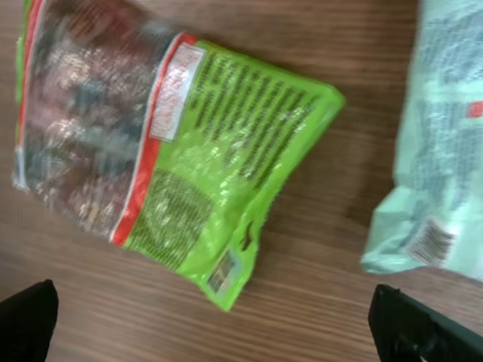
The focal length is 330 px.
Question: right of the claw: the pale green packet at [456, 216]?
Answer: yes

Question: If we only count the gripper's forward direction, how far is the pale green packet at [456, 216] from the fingertips (cm)? Digits only.
Answer: 3.3

